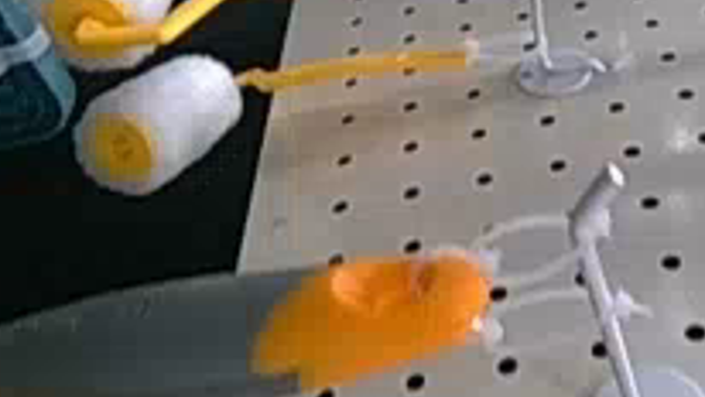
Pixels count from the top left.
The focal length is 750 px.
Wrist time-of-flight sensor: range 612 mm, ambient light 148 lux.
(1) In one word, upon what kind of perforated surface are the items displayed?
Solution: Pegboard
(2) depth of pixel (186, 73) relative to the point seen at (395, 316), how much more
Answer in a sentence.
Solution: The depth offset of pixel (186, 73) relative to the point seen at (395, 316) is 21.1 cm.
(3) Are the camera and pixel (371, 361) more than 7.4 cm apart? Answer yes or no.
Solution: yes
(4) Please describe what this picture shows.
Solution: The picture shows white rollers with yellow parts and a gray and orange object in front of a pale perforated board fitted with metal hooks.
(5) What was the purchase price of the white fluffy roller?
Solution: The photo cannot show that.
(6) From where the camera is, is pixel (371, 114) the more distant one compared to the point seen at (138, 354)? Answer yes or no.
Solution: yes
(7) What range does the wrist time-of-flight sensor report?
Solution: 612 mm
